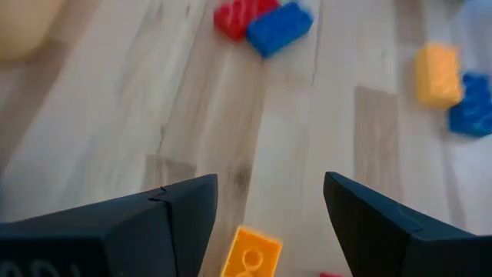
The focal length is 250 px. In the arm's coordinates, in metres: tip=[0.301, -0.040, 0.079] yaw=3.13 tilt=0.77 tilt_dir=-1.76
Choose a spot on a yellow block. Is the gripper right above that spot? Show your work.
Yellow block: at (250, 252)
Going straight down, the gripper lands at: (243, 210)
Error right in the picture ≈ 0.001 m
Error up in the picture ≈ -0.029 m
Picture right, in the arm's axes = (cos(yaw), sin(yaw)) = (cos(3.13), sin(3.13)) = (-1.000, 0.012)
Picture up, in the arm's axes = (-sin(yaw), cos(yaw)) = (-0.012, -1.000)
Move = error right × picture right + error up × picture up = 0.001 × (-1.000, 0.012) + (-0.029) × (-0.012, -1.000) = (-0.001, 0.029) m
New position = tip + move = (0.301, -0.040) + (-0.001, 0.029) = (0.300, -0.011) m
Distance to move = √((-0.001)² + 0.029²) = 0.029 m
Lined up (within 0.02 m)? 0.029 ≥ 0.02, so no
